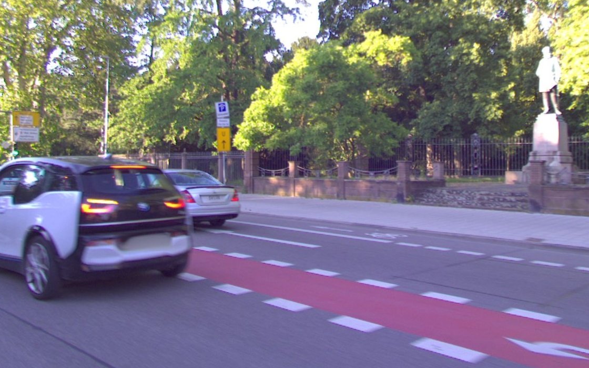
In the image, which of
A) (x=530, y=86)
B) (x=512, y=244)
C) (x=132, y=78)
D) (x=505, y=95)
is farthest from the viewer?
(x=530, y=86)

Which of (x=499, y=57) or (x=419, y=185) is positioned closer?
(x=419, y=185)

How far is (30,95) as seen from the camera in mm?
41369

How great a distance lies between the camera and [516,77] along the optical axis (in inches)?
1198

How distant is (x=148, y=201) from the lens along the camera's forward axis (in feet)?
18.1

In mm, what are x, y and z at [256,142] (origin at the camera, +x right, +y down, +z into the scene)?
(-1576, -1736, 22734)

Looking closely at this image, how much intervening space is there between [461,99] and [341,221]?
2108 centimetres

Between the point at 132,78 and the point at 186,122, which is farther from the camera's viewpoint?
the point at 132,78

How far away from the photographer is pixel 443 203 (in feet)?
56.6

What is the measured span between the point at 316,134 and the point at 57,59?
3149cm

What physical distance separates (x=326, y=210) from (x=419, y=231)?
5392 mm

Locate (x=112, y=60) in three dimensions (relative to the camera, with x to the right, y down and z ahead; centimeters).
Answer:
(-1378, -920, 4108)

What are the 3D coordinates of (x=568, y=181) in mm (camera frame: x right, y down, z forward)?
(8679, -60, 15910)

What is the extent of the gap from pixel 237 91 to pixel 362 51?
1185 cm

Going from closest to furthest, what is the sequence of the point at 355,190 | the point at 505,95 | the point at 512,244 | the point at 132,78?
the point at 512,244, the point at 355,190, the point at 505,95, the point at 132,78

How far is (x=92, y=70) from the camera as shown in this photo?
44638 mm

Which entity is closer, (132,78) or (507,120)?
(507,120)

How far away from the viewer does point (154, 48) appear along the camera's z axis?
3885 centimetres

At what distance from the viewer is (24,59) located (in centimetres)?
4325

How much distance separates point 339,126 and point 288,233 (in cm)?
1231

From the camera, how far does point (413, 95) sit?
130 feet

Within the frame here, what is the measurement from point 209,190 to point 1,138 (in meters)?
41.7

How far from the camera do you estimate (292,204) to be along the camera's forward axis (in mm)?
19640
